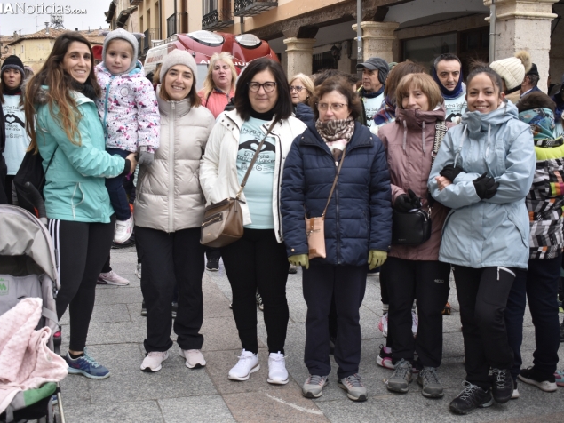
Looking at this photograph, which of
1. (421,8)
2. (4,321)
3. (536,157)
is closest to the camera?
(4,321)

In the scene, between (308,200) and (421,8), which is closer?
(308,200)

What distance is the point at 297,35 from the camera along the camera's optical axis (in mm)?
19187

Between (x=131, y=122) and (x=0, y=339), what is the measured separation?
66.9 inches

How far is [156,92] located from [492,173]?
7.46 feet

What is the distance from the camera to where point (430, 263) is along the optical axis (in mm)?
4265

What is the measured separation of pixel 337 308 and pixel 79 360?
168cm

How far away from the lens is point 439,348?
4339 millimetres

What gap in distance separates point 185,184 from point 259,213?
0.56 metres

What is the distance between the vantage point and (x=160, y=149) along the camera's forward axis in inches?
177

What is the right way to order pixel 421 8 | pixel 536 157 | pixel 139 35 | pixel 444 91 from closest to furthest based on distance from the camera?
pixel 536 157, pixel 444 91, pixel 139 35, pixel 421 8

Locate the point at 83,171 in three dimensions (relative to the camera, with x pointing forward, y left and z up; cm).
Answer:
(414, 117, 23)

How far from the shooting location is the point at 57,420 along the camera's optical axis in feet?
12.0

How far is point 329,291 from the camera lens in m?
4.29

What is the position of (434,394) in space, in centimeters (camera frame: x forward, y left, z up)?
(420, -92, -109)

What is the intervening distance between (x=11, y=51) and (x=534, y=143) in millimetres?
81543

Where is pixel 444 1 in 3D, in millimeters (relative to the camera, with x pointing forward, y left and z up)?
(13725, -3183, 4113)

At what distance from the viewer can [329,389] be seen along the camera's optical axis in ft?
14.3

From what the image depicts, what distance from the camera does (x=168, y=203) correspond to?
4.49 meters

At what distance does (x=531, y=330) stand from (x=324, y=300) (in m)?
2.13

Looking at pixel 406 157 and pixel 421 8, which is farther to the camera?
pixel 421 8

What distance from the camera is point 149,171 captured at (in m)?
4.52
